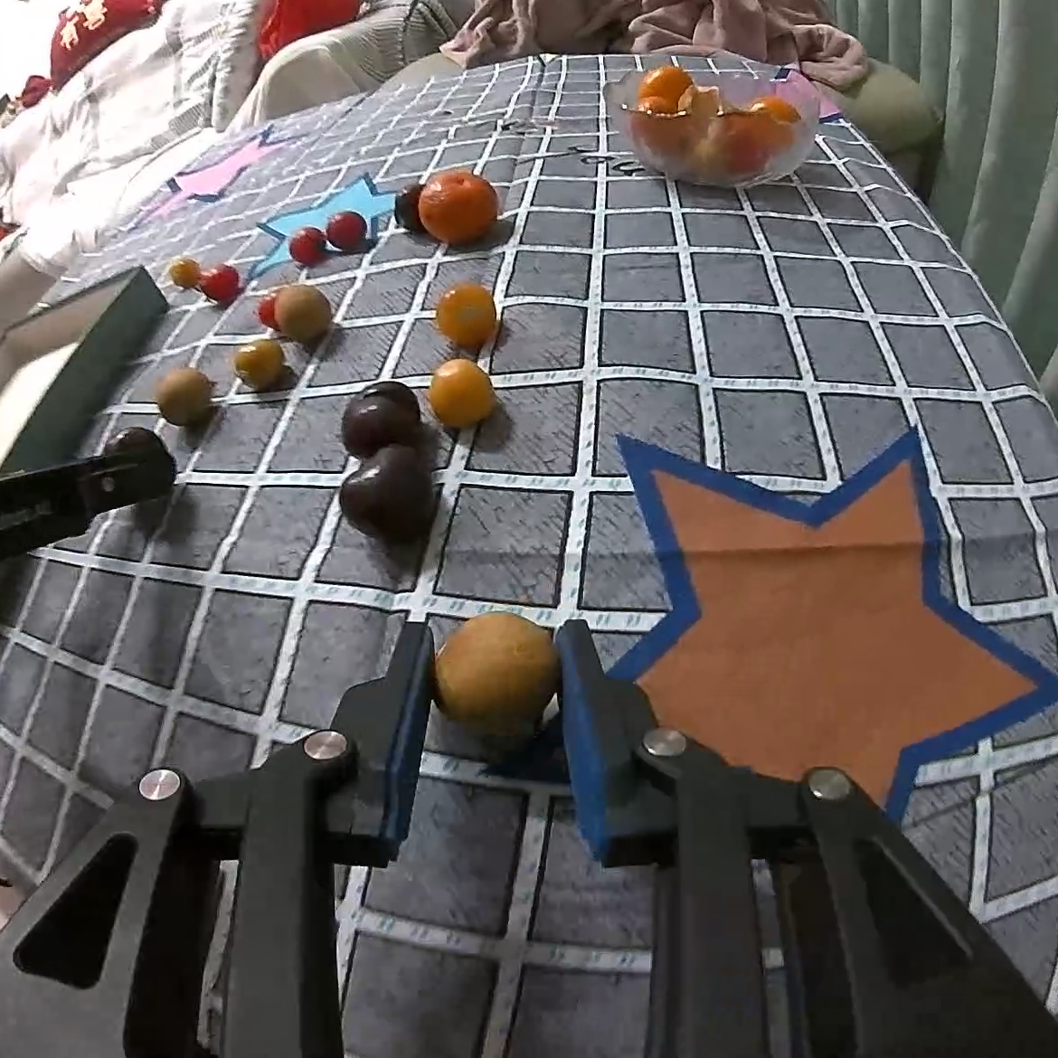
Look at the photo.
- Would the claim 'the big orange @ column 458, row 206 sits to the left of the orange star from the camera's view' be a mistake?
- no
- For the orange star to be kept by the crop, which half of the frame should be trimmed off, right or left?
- left
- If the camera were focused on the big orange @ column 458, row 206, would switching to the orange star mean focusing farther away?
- no
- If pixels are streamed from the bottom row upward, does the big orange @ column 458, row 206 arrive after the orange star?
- yes
